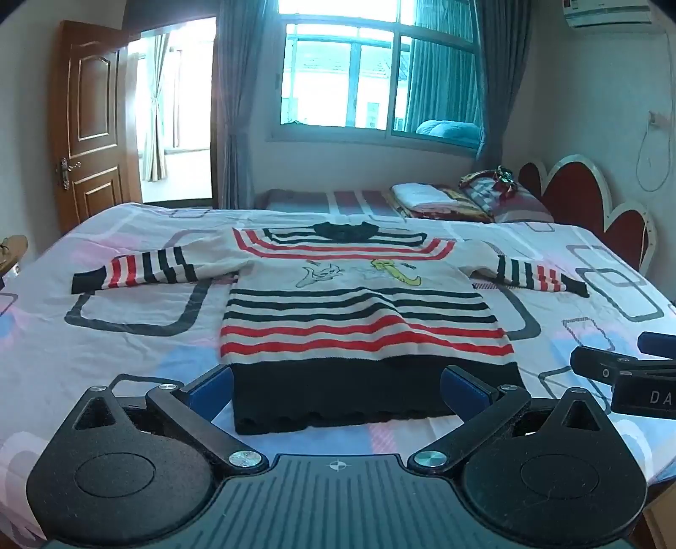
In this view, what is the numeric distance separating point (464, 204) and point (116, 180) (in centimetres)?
241.1

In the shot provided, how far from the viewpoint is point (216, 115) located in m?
1.78

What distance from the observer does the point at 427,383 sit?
354 mm

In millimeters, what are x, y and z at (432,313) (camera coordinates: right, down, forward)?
(153, 35, 482)

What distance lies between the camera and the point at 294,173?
2.16 metres

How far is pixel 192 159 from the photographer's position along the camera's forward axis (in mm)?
3265

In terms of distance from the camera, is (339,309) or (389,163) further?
(389,163)

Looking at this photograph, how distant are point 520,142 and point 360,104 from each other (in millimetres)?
1328

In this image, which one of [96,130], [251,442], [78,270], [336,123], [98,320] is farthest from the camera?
[336,123]

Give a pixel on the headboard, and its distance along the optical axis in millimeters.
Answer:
(592, 203), 1487 millimeters

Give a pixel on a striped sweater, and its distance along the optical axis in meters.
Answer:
(359, 304), 0.487 meters

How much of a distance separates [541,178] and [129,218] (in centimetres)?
253.1

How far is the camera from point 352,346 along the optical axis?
1.354 feet

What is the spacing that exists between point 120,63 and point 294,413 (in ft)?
8.43

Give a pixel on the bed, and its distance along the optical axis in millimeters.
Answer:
(127, 346), 364 millimeters

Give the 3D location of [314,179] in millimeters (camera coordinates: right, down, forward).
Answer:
(-154, -825, 2205)

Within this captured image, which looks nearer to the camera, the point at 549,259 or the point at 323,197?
the point at 549,259

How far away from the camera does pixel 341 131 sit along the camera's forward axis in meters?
2.08

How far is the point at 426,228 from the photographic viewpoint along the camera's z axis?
2.761 ft

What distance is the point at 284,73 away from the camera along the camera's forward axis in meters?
1.78
